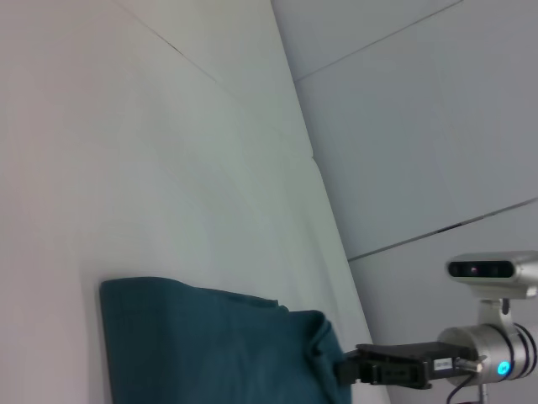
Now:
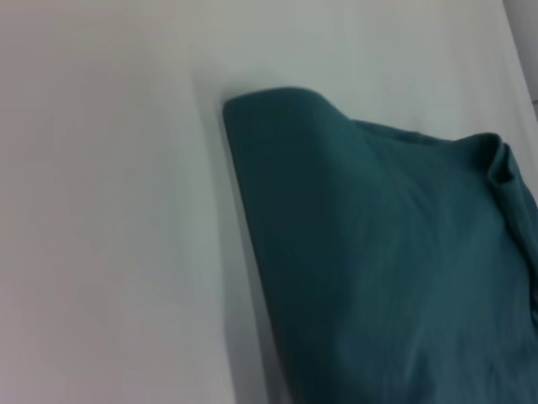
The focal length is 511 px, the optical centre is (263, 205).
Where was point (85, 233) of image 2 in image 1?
[25, 331]
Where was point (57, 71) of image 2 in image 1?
[18, 231]
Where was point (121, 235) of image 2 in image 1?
[45, 334]
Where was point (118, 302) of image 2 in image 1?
[40, 377]
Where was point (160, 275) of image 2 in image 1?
[67, 363]
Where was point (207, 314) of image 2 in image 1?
[94, 392]
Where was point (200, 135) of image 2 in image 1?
[98, 273]
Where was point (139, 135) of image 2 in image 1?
[61, 271]
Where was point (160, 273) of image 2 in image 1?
[67, 361]
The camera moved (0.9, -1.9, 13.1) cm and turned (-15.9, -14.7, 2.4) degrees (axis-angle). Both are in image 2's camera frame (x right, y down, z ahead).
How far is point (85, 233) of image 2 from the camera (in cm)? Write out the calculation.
In image 1: (25, 331)
Lens distortion: small
With the camera's turn undone = (25, 331) rotated by (15.9, 14.7, -2.4) degrees = (177, 188)
Parallax in x = 177 - 85 = 92 px
Pixels from centre = 177 - 263 = -86 px
Depth = (focal length * move right - pixels from centre * move ahead) / parallax = (511 * 0.9 - (-86) * 13.1) / 92 = (459.9 - (-1126.6)) / 92 = 1586.5 / 92 = 17.2 cm
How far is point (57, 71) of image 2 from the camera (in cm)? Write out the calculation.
In image 1: (18, 231)
Lens distortion: small
With the camera's turn undone = (18, 231) rotated by (15.9, 14.7, -2.4) degrees = (160, 97)
Parallax in x = 160 - 57 = 103 px
Pixels from centre = 160 - 263 = -103 px
Depth = (focal length * move right - pixels from centre * move ahead) / parallax = (511 * 0.9 - (-103) * 13.1) / 103 = (459.9 - (-1349.3)) / 103 = 1809.2 / 103 = 17.6 cm
